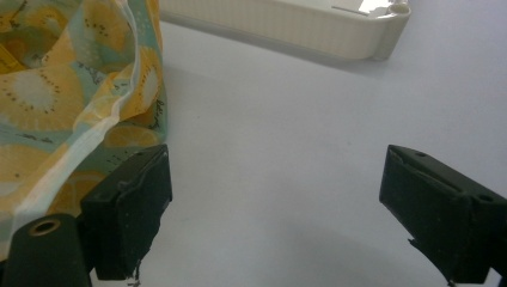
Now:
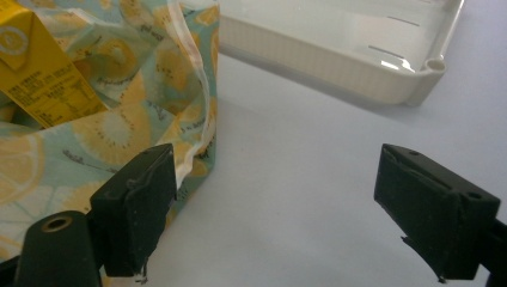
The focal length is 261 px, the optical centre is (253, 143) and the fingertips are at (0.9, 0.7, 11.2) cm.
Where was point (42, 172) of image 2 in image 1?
out of view
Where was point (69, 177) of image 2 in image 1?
out of view
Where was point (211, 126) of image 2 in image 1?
[149, 79]
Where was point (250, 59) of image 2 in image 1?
[205, 27]
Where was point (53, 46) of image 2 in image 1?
out of view
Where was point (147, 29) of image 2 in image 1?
out of view
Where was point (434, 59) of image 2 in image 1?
[397, 3]
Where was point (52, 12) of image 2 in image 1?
out of view
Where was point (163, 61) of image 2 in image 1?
[92, 15]
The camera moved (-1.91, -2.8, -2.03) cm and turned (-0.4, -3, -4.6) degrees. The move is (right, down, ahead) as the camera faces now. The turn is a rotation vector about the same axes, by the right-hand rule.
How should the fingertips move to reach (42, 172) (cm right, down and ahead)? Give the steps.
Match in image 1: out of view, so can't triangulate
Depth ~ 12.7 cm
Right of the camera ~ -10.4 cm
Down from the camera ~ 1.5 cm
Offset = (right, down, depth) - fingertips = (-10.4, 1.5, 12.7) - (0.9, 0.7, 11.2) = (-11.3, 0.8, 1.5) cm
Is that point where the fingertips would close? no
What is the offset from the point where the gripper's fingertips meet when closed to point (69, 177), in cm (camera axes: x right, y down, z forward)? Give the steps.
Match in image 1: out of view, so can't triangulate
Depth ~ 13.2 cm
Right of the camera = (x - centre x) * depth / focal length = (69 - 253) * 13.2 / 261 = -9.3 cm
Down from the camera = (y - centre y) * depth / focal length = (177 - 143) * 13.2 / 261 = 1.7 cm
Offset = (right, down, depth) - fingertips = (-9.3, 1.7, 13.2) - (0.9, 0.7, 11.2) = (-10.2, 1.0, 2.0) cm
Is that point where the fingertips would close? no
